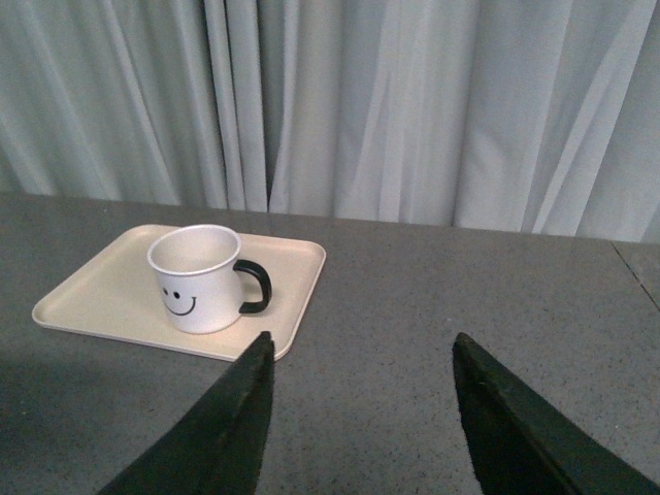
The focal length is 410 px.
the mug from gripper fingertips	341 millimeters
